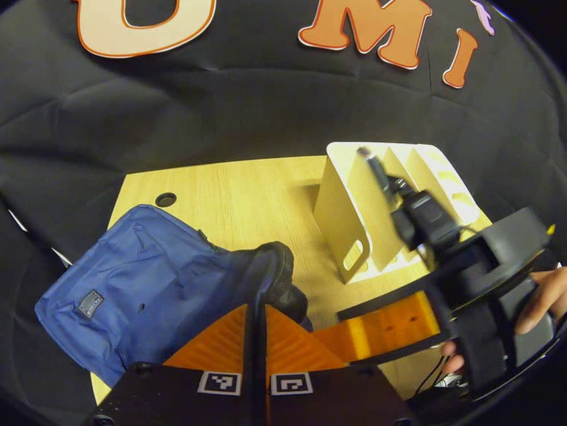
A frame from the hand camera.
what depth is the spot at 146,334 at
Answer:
I'd estimate 0.242 m.
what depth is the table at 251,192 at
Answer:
I'd estimate 0.607 m.
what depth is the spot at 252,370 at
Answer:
I'd estimate 0.075 m.
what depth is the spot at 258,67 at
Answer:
I'd estimate 0.415 m.
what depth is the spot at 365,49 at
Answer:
I'd estimate 0.404 m.
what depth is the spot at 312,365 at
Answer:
I'd estimate 0.079 m.
